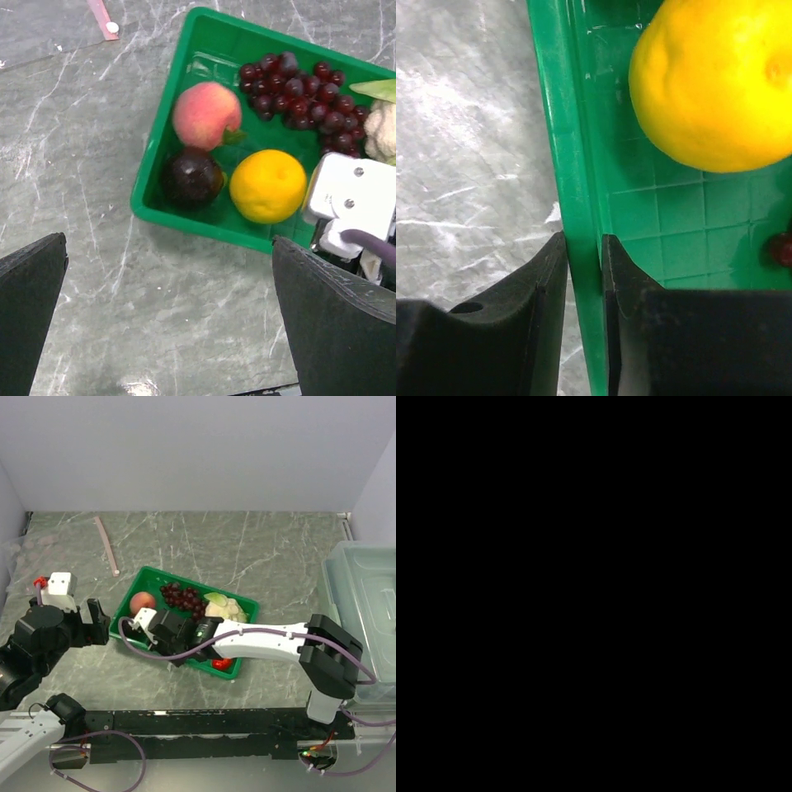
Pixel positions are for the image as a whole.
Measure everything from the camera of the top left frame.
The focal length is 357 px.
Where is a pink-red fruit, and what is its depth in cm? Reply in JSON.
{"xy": [206, 114], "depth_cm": 34.1}
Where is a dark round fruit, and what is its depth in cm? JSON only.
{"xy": [192, 176], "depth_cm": 34.1}
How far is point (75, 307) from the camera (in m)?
0.364
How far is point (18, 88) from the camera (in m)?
0.405
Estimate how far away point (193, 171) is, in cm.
34.2
